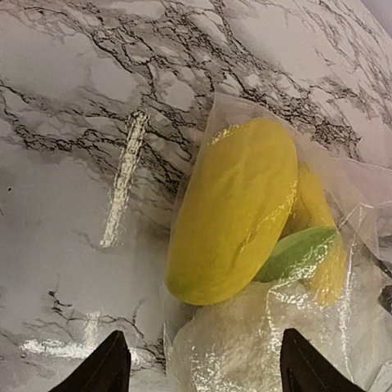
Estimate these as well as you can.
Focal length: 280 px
1. I need the distance from the fingertips to the green leaf at (295,255). In cm, please.
Approximately 8.7 centimeters
2. how far is the hand from the cream-white food at (254,344) at the finger tips
In cm, please.
Approximately 5.6 centimeters
